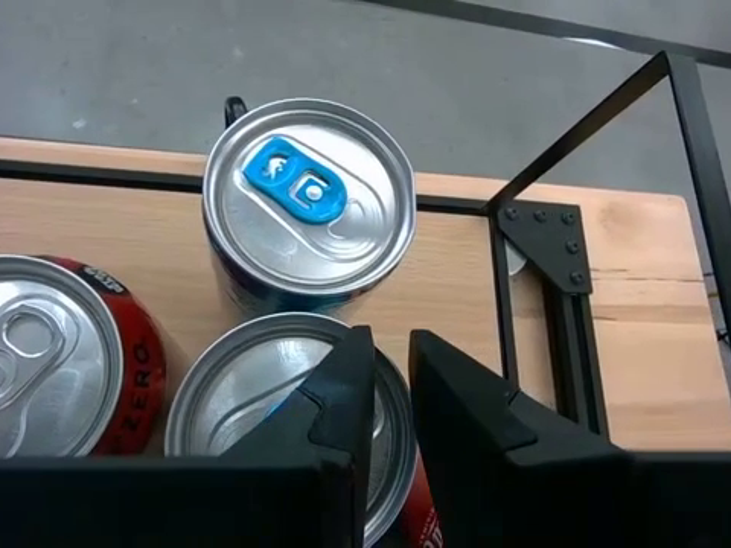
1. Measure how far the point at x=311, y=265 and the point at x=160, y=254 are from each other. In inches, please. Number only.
6.0
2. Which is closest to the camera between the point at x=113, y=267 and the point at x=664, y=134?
point at x=113, y=267
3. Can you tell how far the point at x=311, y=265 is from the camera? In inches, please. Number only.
4.4
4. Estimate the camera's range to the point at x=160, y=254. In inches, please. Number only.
9.3
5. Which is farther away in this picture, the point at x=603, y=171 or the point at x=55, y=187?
point at x=603, y=171
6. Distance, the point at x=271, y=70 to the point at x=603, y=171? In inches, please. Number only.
37.5
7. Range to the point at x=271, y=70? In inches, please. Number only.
48.8
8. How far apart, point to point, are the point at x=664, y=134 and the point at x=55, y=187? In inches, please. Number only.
66.8
